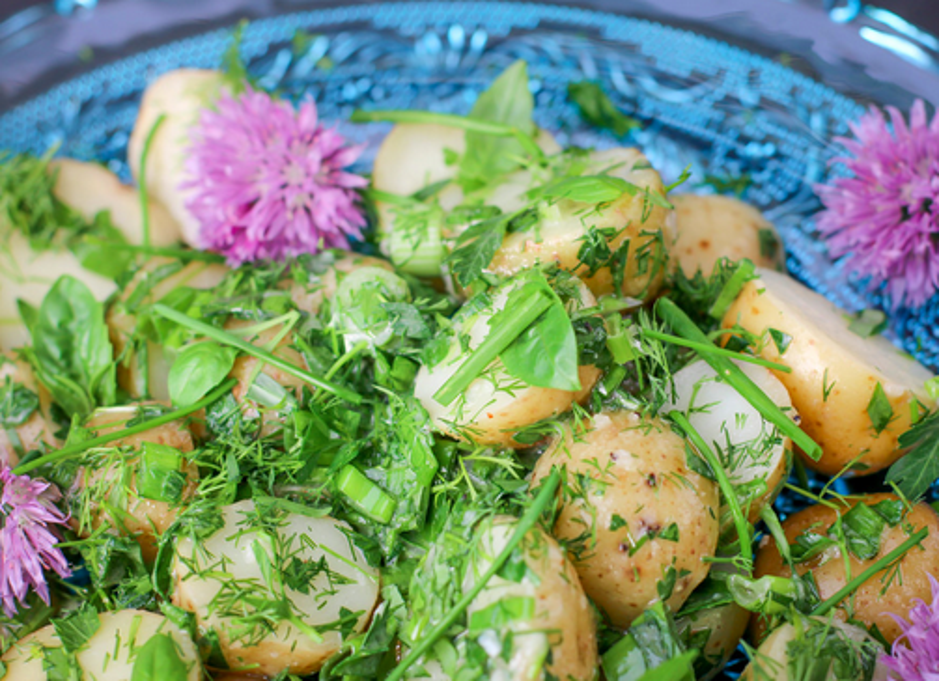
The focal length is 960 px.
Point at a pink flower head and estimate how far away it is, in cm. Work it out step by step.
Location: (271, 180)
Edge pixels: (193, 133), (359, 236)
Size in pixels = √((359 - 193)² + (236 - 133)²) = 195 px
Real size ≈ 4.5 cm
Depth = focal length · real size / size in pixels = 960 · 4.5 / 195 = 22.2 cm
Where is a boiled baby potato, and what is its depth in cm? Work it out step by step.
Location: (631, 512)
Edge pixels: (600, 415), (672, 611)
Size in pixels = √((672 - 600)² + (611 - 415)²) = 209 px
Real size ≈ 3.6 cm
Depth = focal length · real size / size in pixels = 960 · 3.6 / 209 = 16.5 cm
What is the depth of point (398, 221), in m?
0.218
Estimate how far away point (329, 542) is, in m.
0.178
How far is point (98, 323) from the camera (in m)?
0.214
